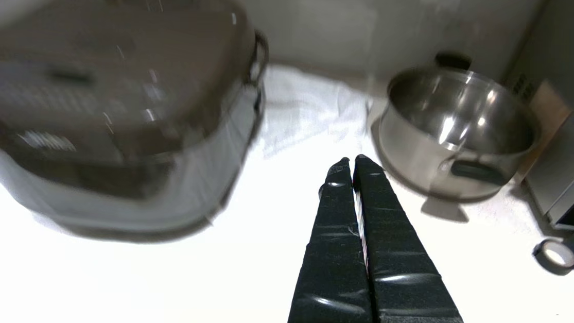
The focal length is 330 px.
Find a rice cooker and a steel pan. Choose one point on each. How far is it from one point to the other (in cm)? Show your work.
Rice cooker: at (127, 124), depth ≈ 28.0 cm
Steel pan: at (457, 124), depth ≈ 60.8 cm
Offset in the image plane ≈ 41.3 cm
Depth offset = 60.8 - 28.0 = 32.8 cm
Total distance = √(offset in the image plane² + depth offset²) = √(41.3² + 32.8²) = 52.7 cm
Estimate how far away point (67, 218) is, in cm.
35.4
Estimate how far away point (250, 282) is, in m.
0.40
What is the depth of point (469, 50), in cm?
68.2
